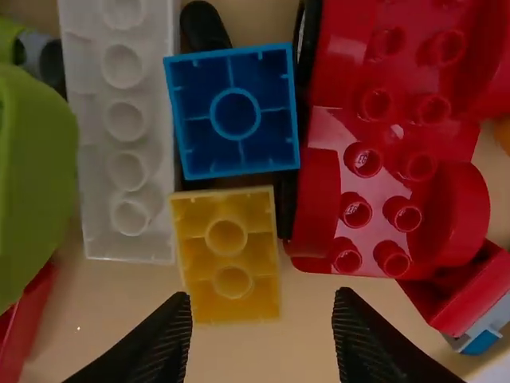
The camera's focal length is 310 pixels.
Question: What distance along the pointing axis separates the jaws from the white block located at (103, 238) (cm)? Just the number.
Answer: 2.2

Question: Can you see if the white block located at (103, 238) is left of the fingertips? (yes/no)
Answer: Yes

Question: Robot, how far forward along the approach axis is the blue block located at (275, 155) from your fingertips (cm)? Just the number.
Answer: 1.5

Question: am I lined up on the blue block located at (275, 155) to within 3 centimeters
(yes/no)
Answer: No

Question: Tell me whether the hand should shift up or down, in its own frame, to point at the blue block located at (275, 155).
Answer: up

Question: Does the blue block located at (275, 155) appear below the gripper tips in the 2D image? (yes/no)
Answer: No

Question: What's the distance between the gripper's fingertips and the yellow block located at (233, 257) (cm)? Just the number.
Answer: 1.8

